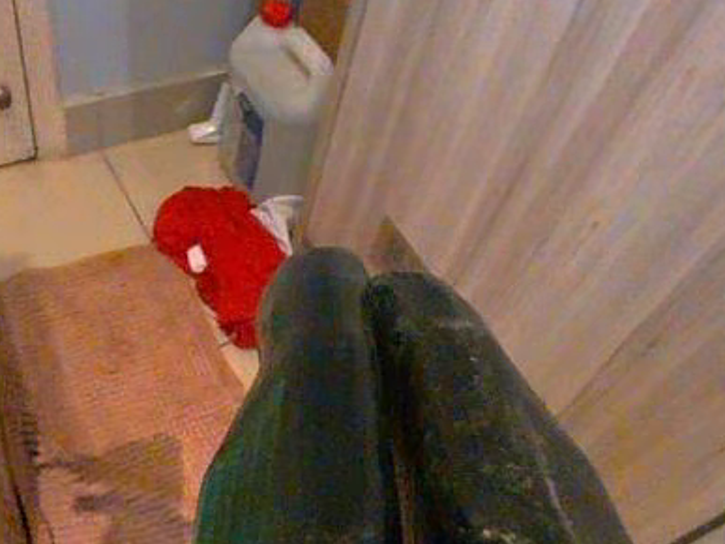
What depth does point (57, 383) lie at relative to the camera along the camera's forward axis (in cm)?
81.8

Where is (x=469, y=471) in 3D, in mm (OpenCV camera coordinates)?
(9, 16, 63)

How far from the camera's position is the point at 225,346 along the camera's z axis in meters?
0.88

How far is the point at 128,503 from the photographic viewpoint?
2.516 ft

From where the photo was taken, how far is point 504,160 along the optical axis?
22.41 inches

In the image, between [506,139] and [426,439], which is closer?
[426,439]

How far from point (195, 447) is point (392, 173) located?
0.36m

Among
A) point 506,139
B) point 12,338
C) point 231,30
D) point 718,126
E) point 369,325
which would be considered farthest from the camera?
point 231,30

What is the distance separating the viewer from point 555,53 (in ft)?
1.64

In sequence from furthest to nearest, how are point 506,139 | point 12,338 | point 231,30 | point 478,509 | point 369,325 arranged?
1. point 231,30
2. point 12,338
3. point 506,139
4. point 369,325
5. point 478,509

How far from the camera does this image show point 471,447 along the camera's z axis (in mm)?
64

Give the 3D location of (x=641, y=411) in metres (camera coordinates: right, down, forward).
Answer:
(0.187, 0.094, 0.529)

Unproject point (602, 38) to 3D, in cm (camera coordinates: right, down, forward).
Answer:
(14.5, -14.2, 46.6)

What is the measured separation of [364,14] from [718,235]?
363 mm

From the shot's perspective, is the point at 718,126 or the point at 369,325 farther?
the point at 718,126

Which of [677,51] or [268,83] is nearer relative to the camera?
[677,51]

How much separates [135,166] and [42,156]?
12.2cm

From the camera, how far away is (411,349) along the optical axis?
0.08 metres

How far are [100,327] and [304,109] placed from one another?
1.131 feet

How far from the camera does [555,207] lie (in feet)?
1.78

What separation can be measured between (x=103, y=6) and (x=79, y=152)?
0.664 ft

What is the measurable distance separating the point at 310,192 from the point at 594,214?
0.41 metres

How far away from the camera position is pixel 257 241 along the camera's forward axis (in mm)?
915
